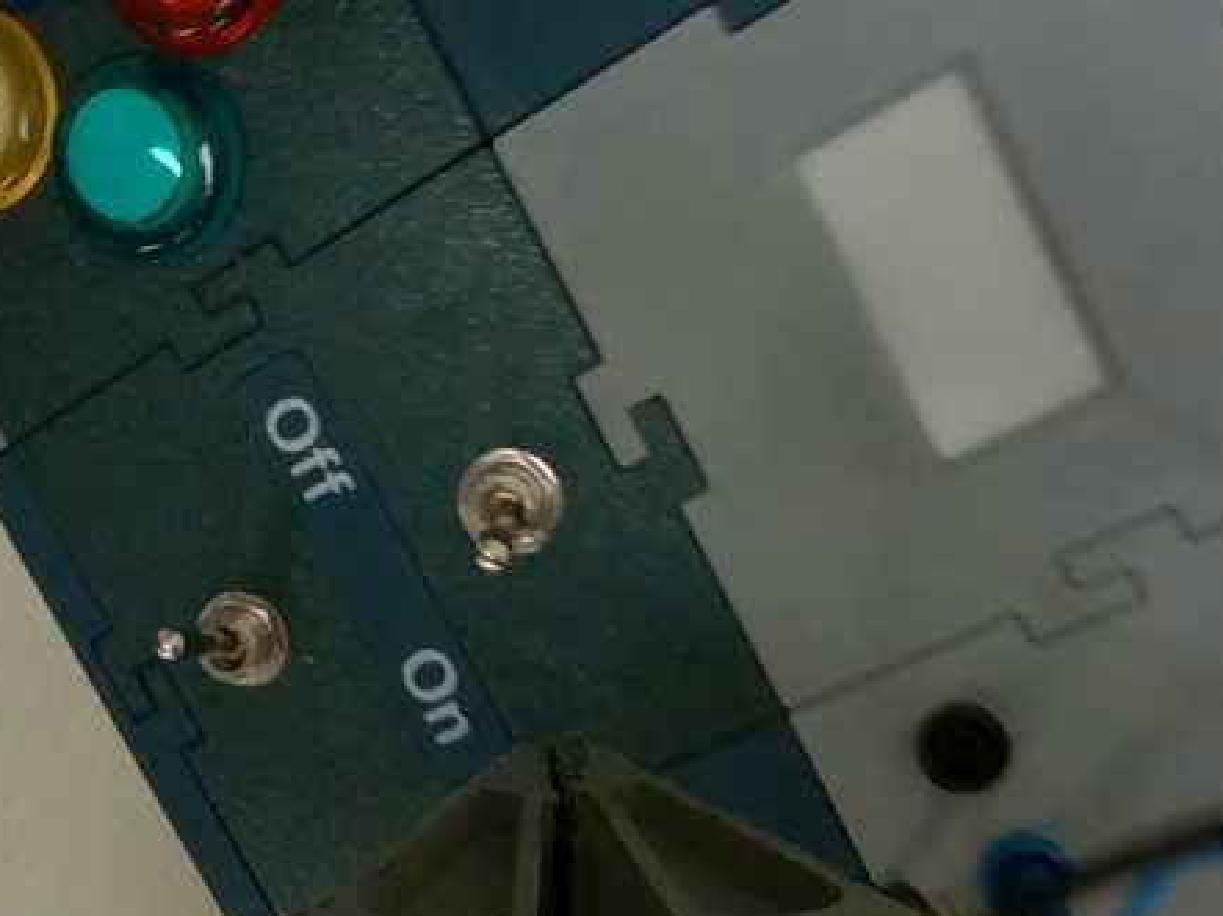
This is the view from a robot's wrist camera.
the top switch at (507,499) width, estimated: 0.017 m
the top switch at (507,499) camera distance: 0.188 m
